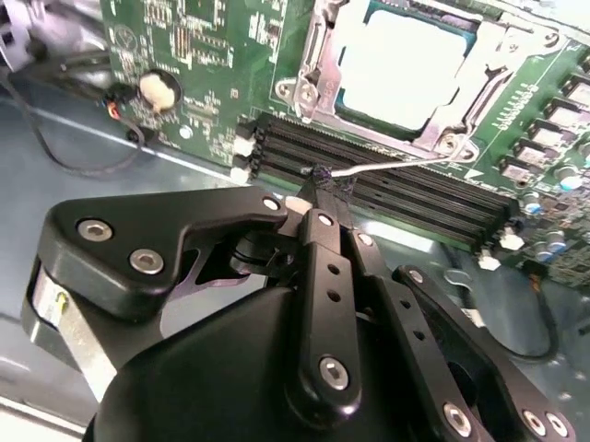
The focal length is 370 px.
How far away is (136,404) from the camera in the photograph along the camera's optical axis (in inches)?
1.99

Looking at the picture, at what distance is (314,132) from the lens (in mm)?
190

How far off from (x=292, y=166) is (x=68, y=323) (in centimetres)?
15.3

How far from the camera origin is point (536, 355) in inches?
7.22

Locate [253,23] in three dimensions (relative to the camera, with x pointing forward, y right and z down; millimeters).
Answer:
(160, -17, -86)

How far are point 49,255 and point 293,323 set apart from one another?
4.9cm

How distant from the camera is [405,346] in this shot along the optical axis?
0.254 ft

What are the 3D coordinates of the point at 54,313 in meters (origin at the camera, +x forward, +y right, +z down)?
(0.072, -0.047, 0.019)

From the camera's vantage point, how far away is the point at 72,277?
2.65 inches

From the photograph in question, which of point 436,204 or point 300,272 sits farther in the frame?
point 436,204

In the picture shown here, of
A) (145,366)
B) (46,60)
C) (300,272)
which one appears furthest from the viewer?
(46,60)

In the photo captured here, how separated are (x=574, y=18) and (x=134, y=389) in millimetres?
173

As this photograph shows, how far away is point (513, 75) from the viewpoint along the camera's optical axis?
0.14 meters

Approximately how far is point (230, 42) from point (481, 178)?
139 millimetres

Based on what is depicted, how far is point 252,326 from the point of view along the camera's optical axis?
73mm

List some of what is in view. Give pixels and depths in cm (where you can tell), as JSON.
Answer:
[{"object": "thin wire lever", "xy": [396, 163]}, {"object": "cpu", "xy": [401, 64], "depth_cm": 14.8}, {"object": "green motherboard", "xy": [204, 55], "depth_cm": 17.7}, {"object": "cover", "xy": [313, 69], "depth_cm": 16.1}]

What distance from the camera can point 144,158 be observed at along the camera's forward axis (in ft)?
0.72

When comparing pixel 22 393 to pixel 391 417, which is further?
pixel 22 393
